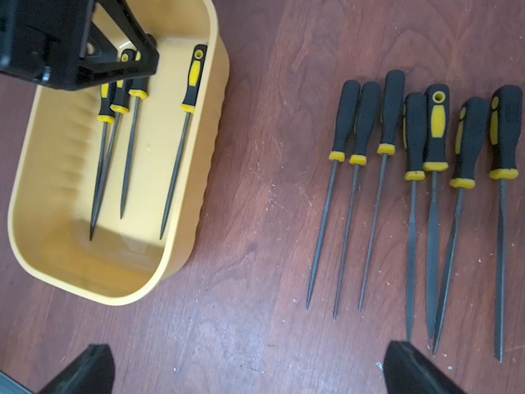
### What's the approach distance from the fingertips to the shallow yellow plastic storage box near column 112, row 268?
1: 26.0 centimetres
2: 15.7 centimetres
2

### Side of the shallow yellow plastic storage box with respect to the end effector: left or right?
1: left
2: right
1

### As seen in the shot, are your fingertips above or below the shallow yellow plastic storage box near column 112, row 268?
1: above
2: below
2

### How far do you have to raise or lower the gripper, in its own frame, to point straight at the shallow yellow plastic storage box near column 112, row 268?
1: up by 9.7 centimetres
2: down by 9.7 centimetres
2

